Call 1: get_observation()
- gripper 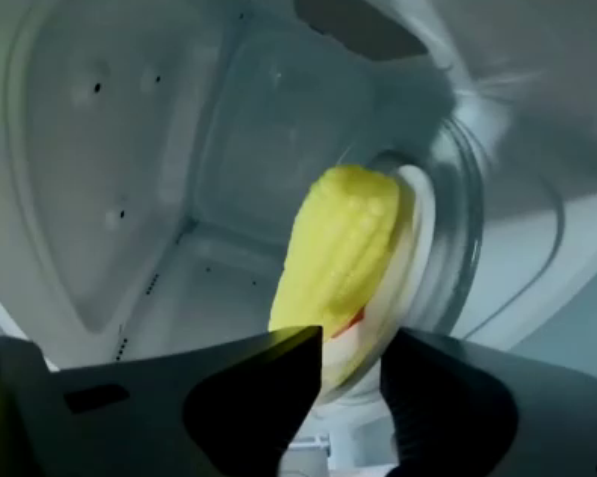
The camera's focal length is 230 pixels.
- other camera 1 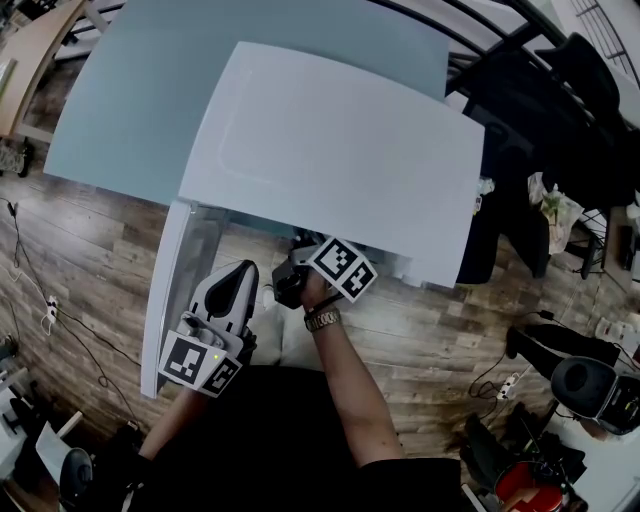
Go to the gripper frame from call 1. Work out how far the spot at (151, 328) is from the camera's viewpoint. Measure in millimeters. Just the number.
220

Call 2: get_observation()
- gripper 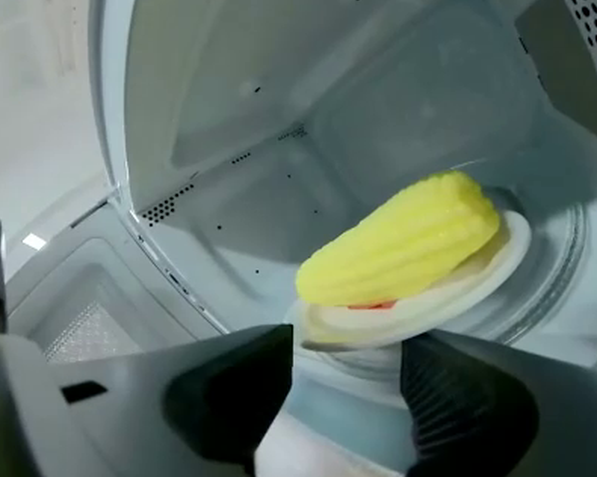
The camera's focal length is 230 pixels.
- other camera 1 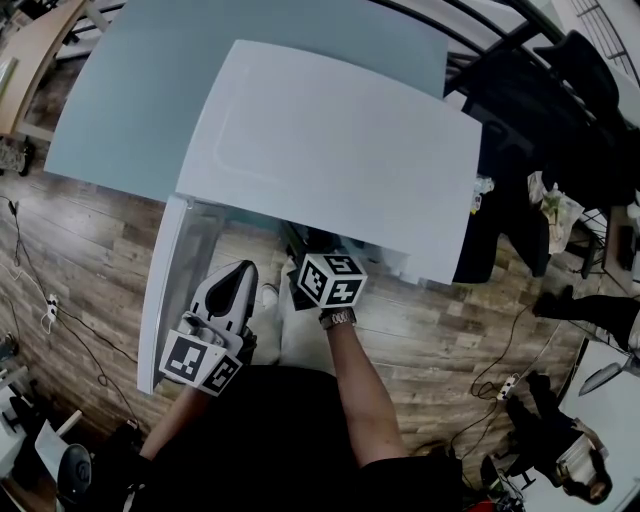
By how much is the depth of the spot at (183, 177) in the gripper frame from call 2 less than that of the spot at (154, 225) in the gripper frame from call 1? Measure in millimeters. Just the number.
38

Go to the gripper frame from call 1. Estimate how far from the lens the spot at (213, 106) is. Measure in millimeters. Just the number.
241

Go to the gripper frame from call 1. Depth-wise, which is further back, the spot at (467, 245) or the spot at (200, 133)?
spot at (200, 133)

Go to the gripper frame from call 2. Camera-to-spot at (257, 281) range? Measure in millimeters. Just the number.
234

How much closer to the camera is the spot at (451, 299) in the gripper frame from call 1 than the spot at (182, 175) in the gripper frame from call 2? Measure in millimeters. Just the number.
125

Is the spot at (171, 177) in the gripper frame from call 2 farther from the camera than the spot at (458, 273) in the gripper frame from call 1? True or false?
true

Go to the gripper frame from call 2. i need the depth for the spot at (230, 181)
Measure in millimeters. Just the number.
266

